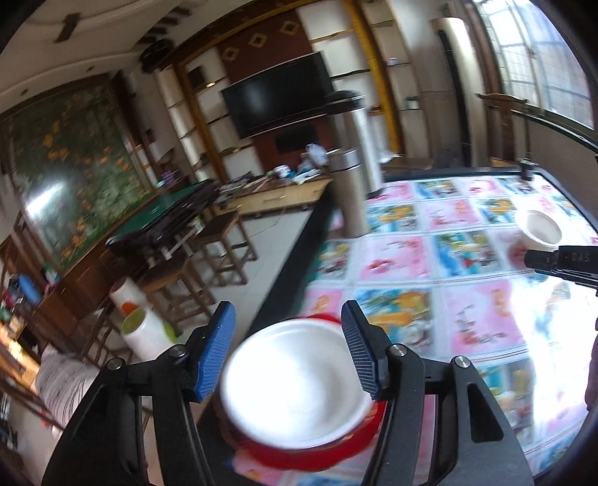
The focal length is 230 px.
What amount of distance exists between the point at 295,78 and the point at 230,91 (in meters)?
0.777

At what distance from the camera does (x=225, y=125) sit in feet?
8.398

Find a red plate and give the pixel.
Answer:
(321, 462)

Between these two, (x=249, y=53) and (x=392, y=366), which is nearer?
(x=392, y=366)

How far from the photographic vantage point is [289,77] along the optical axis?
6.240ft

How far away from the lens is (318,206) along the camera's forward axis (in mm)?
672

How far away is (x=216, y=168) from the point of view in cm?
287.7

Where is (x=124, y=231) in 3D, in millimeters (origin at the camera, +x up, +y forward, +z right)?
(115, 1578, -1361)

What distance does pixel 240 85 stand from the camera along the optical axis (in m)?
2.081

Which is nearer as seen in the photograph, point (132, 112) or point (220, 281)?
point (220, 281)

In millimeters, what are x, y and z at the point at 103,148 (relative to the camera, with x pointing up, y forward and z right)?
(1249, 2087, -2391)

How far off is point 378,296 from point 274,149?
258.2 cm

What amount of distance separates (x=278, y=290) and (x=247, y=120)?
2.489 m

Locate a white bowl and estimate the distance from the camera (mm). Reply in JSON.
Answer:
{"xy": [295, 385], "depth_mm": 221}

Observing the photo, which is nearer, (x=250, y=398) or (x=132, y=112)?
(x=250, y=398)

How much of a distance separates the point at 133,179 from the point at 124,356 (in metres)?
2.346

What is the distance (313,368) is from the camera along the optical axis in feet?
0.756

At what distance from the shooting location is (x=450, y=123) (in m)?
1.666

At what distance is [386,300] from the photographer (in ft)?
1.065
